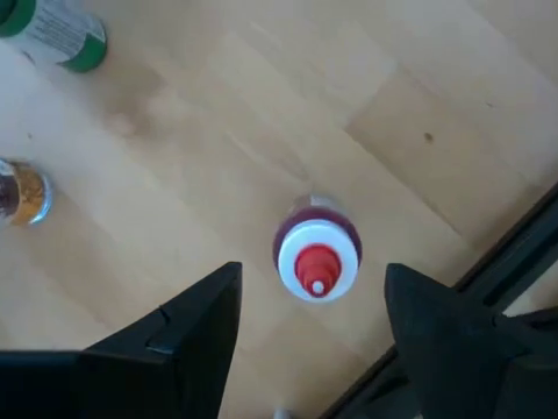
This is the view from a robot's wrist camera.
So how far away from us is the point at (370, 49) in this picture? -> 8.3 in from the camera.
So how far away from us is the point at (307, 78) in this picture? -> 8.4 in from the camera.
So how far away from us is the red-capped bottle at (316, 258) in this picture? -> 4.8 in from the camera.
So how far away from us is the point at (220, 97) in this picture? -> 8.6 in from the camera.
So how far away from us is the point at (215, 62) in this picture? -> 8.6 in from the camera.
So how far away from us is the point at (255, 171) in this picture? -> 8.7 in from the camera.
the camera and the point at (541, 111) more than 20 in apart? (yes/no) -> No
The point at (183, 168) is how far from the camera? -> It's 8.8 in away.
